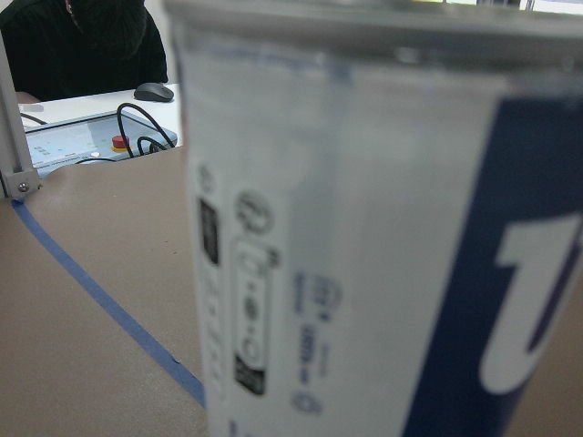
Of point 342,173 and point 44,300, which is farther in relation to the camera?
point 44,300

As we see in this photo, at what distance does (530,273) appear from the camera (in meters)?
0.135

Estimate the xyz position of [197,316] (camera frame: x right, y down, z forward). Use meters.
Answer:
(-0.069, 0.071, 0.311)

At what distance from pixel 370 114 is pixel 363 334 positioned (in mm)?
62

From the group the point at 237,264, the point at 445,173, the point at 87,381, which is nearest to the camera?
the point at 445,173

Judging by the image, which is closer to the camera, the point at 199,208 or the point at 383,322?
the point at 383,322

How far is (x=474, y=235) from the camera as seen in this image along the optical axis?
0.393ft

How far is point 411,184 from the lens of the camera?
0.373 feet

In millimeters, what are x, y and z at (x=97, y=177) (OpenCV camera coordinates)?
(-226, -50, 493)

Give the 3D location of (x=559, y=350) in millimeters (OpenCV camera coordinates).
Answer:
(195, 95, 307)

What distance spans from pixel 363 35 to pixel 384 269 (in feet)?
0.240

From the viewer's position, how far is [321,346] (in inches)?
4.80

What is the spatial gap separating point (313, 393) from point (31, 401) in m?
0.202

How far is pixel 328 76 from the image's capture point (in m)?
0.125

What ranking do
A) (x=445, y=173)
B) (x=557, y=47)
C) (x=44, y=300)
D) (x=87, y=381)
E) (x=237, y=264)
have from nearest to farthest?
1. (x=445, y=173)
2. (x=237, y=264)
3. (x=557, y=47)
4. (x=87, y=381)
5. (x=44, y=300)

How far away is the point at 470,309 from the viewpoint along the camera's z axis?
12.8cm

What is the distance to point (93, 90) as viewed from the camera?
1280 millimetres

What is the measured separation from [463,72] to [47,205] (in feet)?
1.401

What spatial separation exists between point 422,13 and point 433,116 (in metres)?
0.057

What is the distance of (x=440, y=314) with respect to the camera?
12.3 cm

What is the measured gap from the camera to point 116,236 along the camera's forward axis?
0.393 metres

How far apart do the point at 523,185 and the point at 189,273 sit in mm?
284
